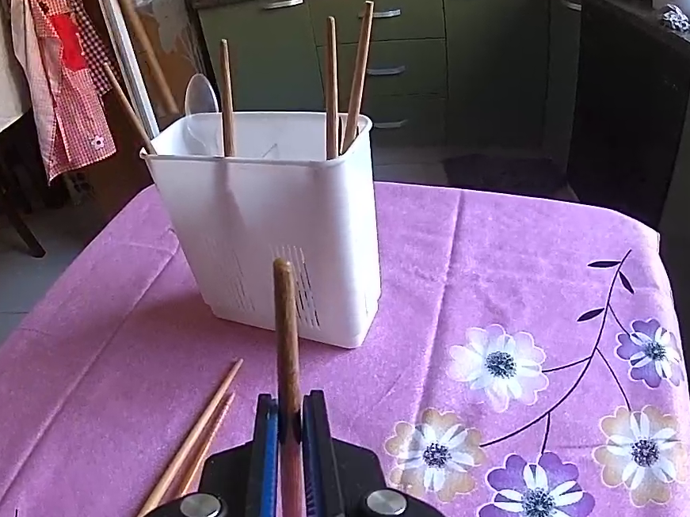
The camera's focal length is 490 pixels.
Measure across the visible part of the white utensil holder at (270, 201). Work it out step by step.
Real size ≈ 16.2 cm
Opposite edges: (257, 112), (269, 328)
Size in pixels = √((269 − 257)² + (328 − 112)²) = 216 px
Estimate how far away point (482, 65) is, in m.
1.547
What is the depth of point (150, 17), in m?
1.291
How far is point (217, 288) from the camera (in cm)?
37.6
